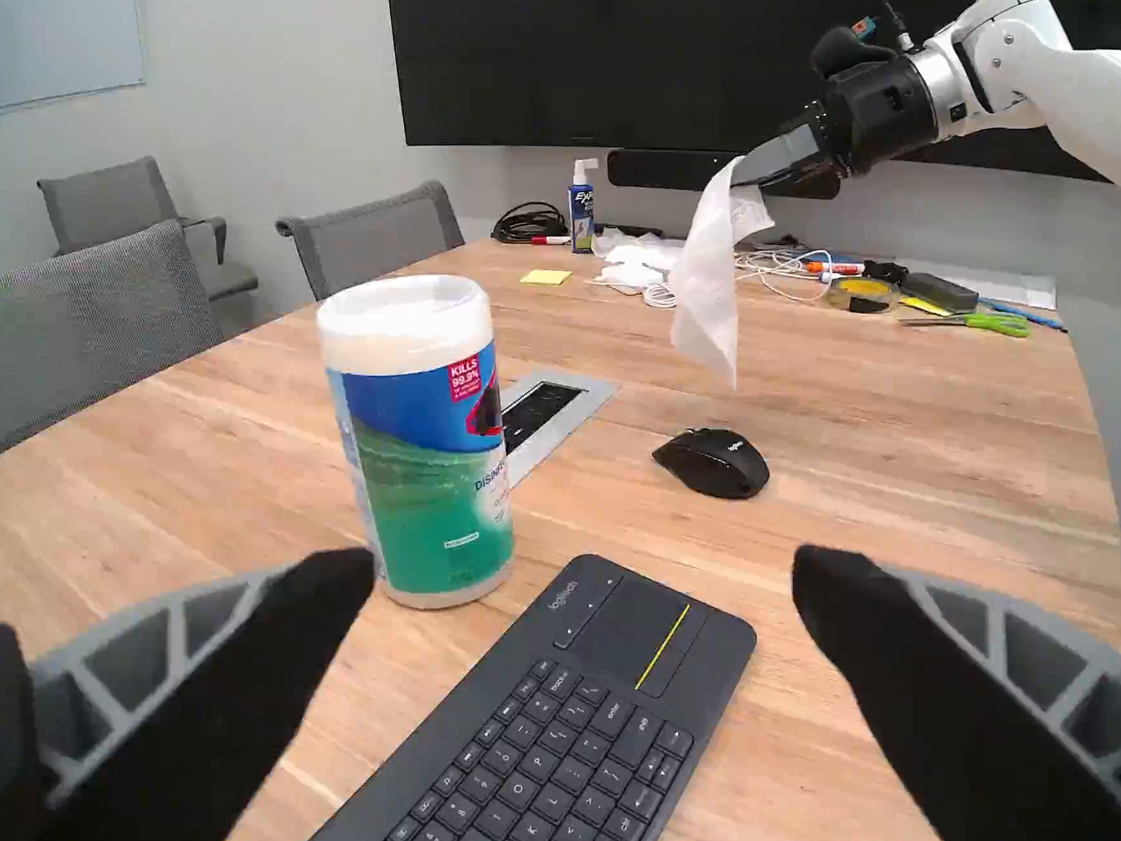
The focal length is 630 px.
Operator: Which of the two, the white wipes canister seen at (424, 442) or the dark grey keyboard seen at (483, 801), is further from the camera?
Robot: white wipes canister
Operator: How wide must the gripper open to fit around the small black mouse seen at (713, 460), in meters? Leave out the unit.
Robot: 0.085
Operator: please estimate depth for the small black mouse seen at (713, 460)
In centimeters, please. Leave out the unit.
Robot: 53.6
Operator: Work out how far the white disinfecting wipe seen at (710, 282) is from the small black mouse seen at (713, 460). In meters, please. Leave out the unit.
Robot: 0.153
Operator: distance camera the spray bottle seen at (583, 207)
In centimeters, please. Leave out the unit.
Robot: 128.4
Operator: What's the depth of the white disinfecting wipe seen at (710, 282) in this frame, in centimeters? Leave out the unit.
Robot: 49.0
